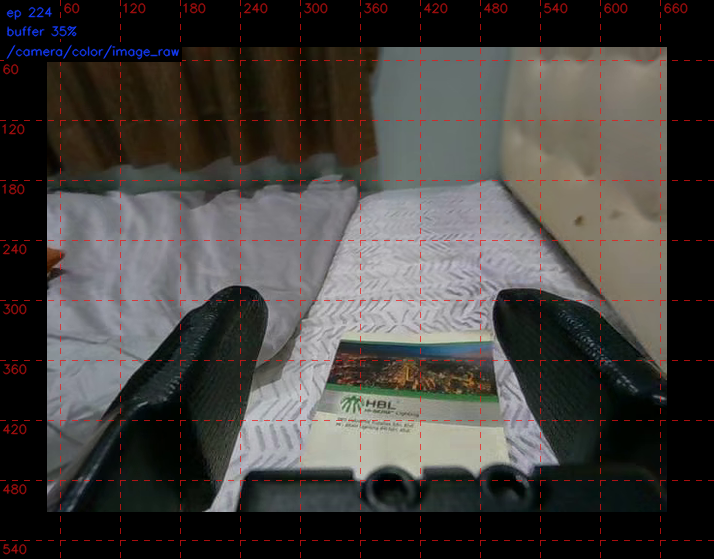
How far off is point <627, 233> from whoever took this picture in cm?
46 cm
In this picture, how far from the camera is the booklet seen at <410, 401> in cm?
45 cm
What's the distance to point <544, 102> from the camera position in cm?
71 cm
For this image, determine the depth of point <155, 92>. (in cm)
92 cm
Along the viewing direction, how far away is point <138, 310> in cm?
65 cm
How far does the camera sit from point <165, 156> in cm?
112 cm
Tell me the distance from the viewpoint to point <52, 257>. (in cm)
75 cm
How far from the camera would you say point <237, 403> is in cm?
8 cm
